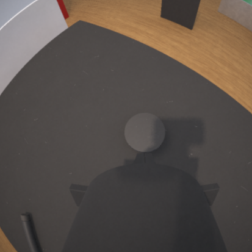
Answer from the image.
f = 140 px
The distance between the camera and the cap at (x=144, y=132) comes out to 18.7 centimetres.
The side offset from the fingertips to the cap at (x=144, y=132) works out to 0.1 centimetres to the right.
